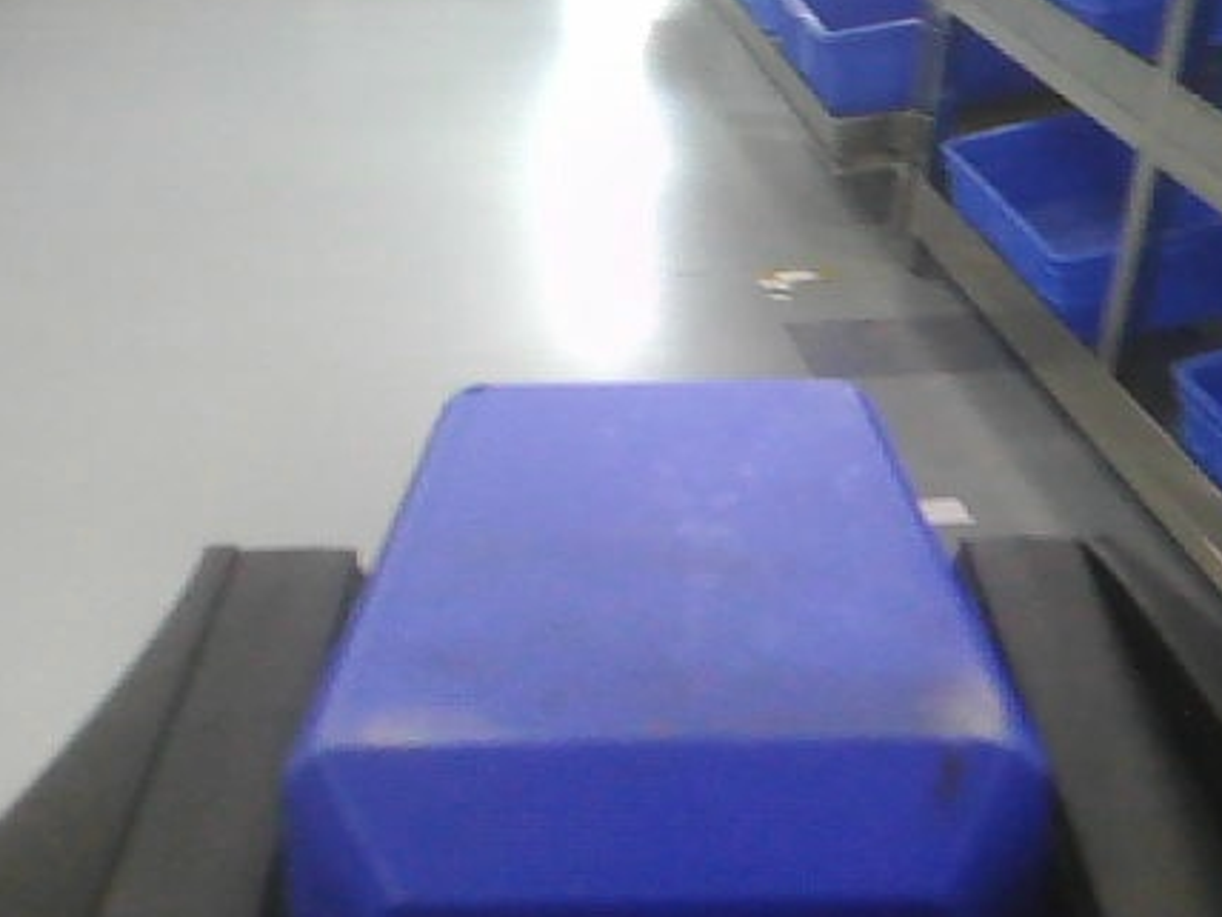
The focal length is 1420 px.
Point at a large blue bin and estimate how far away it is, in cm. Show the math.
Position in the image: (669, 715)
Edge pixels: (324, 684), (1009, 684)
Size in pixels = 1009 - 324 = 685 px
Actual size ~ 4.2 cm
Distance = focal length * actual size / size in pixels = 1420 * 4.2 / 685 = 8.7 cm
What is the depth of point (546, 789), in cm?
7.9
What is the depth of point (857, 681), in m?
0.09
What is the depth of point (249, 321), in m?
2.06
